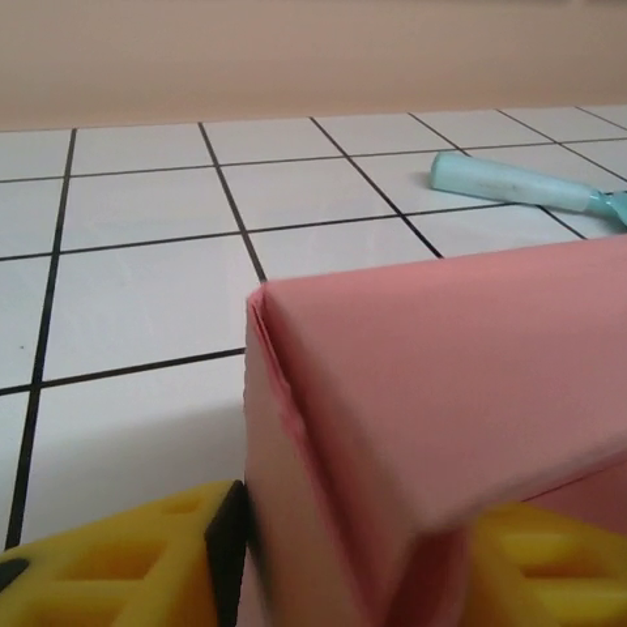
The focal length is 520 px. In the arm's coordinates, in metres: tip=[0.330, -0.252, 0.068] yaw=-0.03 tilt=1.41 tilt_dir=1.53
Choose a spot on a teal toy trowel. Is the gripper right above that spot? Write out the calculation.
Teal toy trowel: at (455, 173)
Going straight down, the gripper lands at: (337, 504)
Offset right in the image ~ 0.085 m
Offset up in the image ~ 0.278 m
Image right, in the arm's axes = (cos(yaw), sin(yaw)) = (cos(-0.03), sin(-0.03)) = (1.000, -0.030)
Image up, in the arm's axes = (-sin(yaw), cos(yaw)) = (0.030, 1.000)
Move = offset right * image right + offset up * image up = 0.085 * (1.000, -0.030) + 0.278 * (0.030, 1.000) = (0.093, 0.275) m
Target = tip + move = (0.330, -0.252) + (0.093, 0.275) = (0.423, 0.023) m
Length of the move = sqrt(0.093**2 + 0.275**2) = 0.290 m
Lined up (within 0.02 m)? 0.290 >= 0.02, so no
